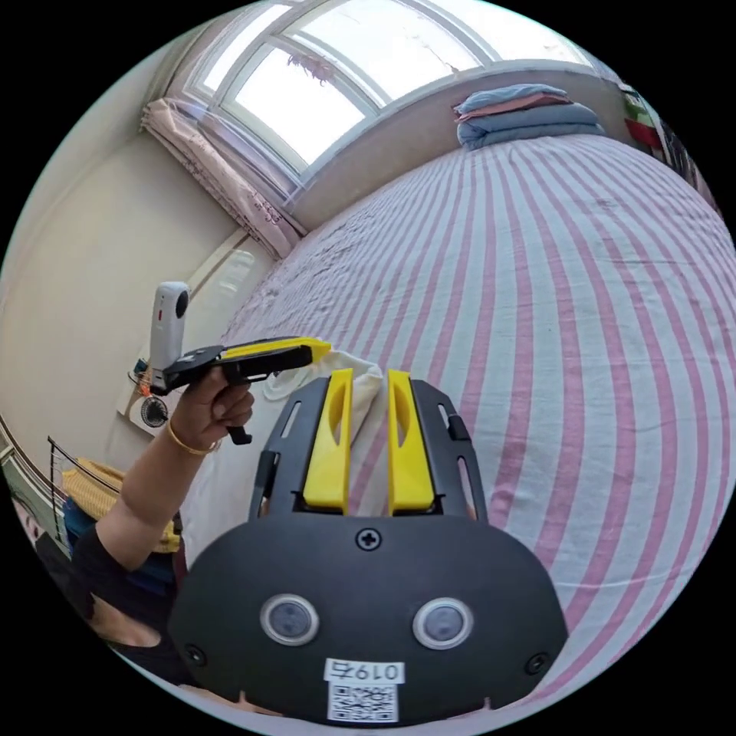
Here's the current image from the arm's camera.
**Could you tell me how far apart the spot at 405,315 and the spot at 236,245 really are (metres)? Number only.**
2.455

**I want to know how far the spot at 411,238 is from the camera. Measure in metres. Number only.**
0.422

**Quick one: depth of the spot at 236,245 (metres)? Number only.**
1.786

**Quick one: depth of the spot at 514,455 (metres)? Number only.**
0.128

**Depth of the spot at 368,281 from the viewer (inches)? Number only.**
16.8

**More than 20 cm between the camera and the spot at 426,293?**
yes

